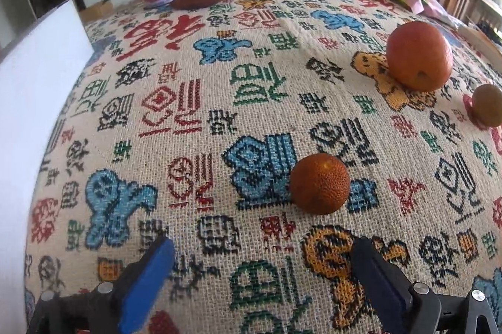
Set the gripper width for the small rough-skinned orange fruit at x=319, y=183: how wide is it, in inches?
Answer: Probably around 1.2 inches.
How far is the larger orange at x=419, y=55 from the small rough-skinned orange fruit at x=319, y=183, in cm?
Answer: Around 14.7 centimetres.
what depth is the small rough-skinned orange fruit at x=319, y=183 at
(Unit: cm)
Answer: It's about 10.3 centimetres away.
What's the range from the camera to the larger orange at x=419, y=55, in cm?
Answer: The larger orange at x=419, y=55 sits about 13.6 centimetres away.
